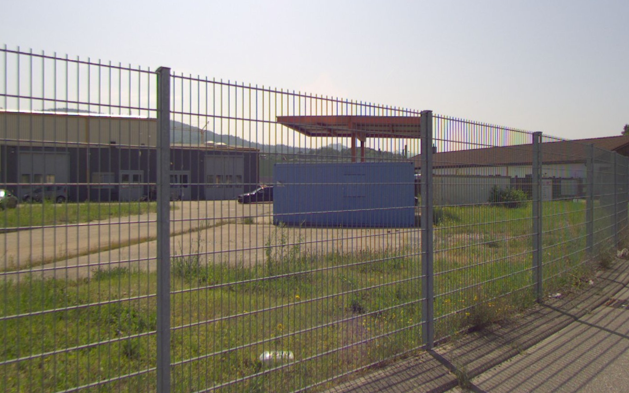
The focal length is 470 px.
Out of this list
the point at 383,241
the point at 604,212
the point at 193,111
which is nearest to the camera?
the point at 193,111

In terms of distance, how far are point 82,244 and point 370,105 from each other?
12940 mm

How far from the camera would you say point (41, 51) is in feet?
7.26

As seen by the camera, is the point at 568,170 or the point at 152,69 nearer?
the point at 152,69

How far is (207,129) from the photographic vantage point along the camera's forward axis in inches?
112

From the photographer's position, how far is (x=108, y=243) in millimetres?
13399

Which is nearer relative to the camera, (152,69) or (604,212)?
(152,69)

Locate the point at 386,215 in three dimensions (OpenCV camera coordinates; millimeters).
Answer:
(2986, 758, 19739)

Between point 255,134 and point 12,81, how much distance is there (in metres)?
1.34

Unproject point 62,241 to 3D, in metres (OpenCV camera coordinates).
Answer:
(-7.79, 1.32, 14.48)

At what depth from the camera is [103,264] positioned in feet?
33.5

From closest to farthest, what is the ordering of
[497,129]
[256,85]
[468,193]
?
[256,85], [497,129], [468,193]

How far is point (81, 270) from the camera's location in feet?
30.2

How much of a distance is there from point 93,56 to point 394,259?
24.1 ft

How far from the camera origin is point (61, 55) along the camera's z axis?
226 cm

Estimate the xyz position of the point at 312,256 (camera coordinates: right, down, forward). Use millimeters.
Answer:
(-56, 1238, 10178)

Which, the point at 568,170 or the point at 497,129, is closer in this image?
the point at 497,129

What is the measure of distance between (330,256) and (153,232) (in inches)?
363

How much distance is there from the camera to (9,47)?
2.13m

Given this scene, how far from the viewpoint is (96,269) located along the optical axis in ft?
31.4

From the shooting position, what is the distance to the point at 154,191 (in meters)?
46.1

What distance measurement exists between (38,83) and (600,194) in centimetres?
830

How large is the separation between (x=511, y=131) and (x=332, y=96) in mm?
2788
